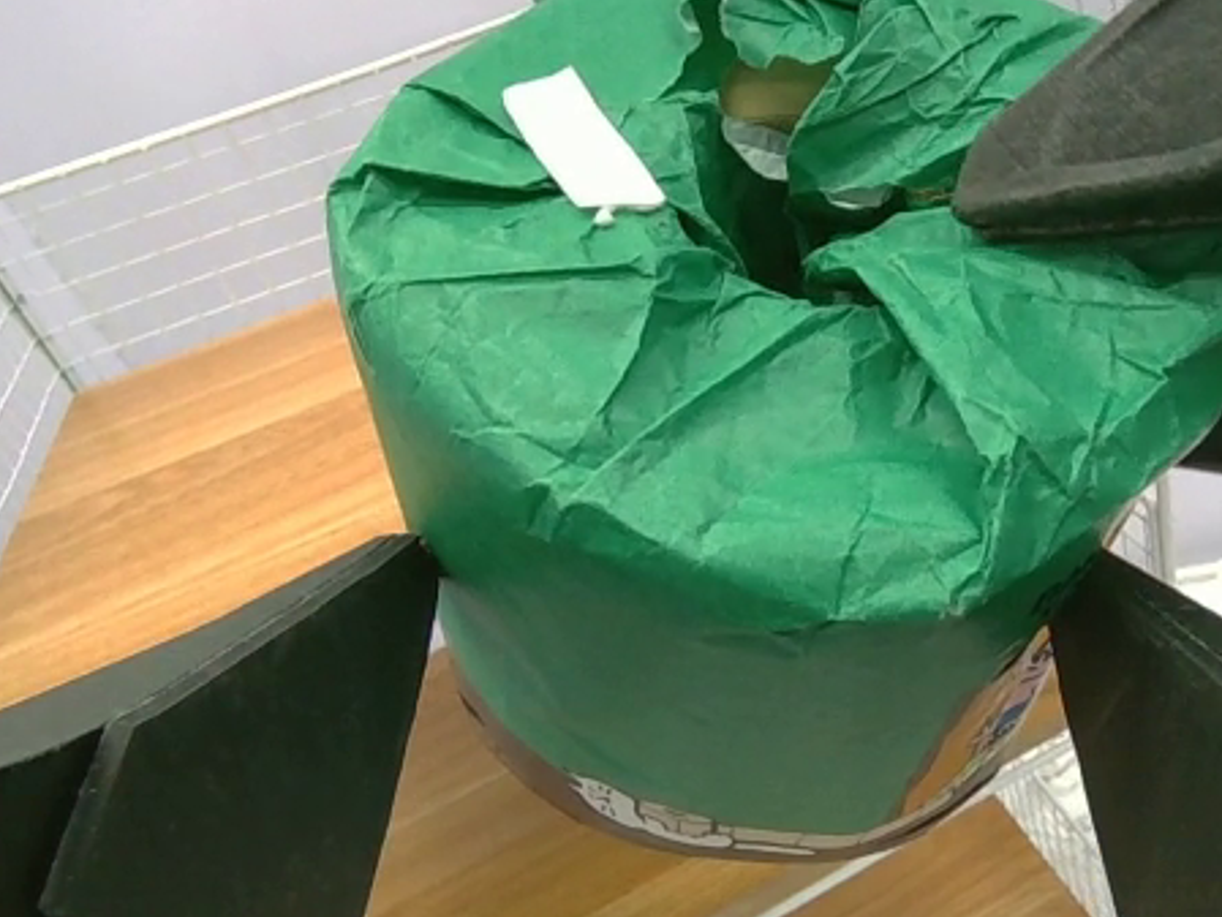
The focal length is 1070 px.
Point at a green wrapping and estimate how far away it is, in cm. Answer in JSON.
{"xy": [760, 458], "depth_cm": 10.5}
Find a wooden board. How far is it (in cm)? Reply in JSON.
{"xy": [216, 472], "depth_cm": 28.0}
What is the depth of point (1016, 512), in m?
0.100
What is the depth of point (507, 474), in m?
0.104
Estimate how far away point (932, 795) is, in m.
0.136
